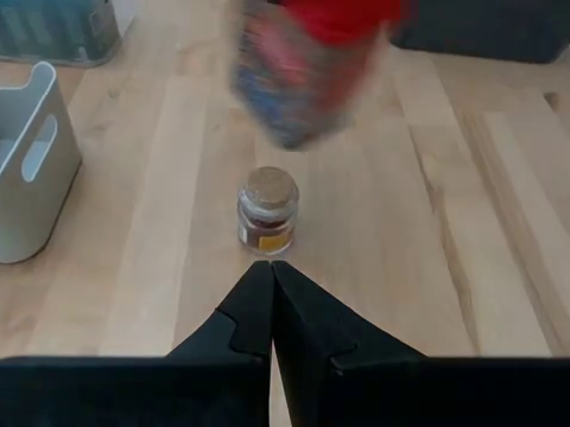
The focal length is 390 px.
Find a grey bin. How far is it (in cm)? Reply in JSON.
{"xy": [512, 30], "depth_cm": 38.4}
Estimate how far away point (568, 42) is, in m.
0.382
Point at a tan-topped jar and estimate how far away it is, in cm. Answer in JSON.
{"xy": [267, 199], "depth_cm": 23.6}
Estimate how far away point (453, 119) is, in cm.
35.8
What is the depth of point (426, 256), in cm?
27.4
